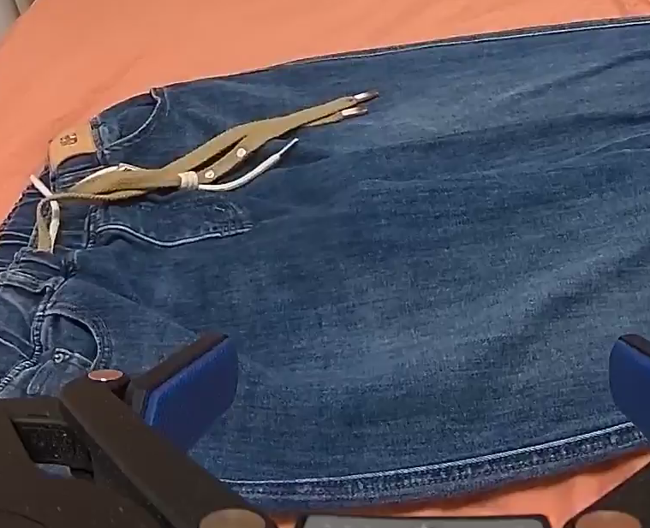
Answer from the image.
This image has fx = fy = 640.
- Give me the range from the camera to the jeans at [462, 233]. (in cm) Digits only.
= 42.1
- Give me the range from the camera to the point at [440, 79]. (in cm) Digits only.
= 55.7
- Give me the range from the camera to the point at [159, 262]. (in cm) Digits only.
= 45.7
